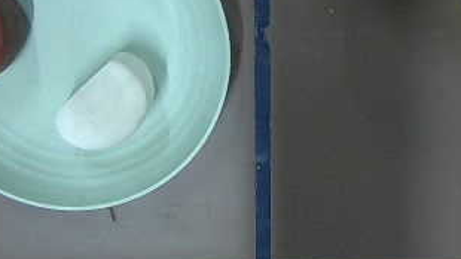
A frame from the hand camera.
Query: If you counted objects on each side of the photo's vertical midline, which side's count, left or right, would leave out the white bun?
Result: Right.
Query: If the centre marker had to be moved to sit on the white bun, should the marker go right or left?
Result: Left.
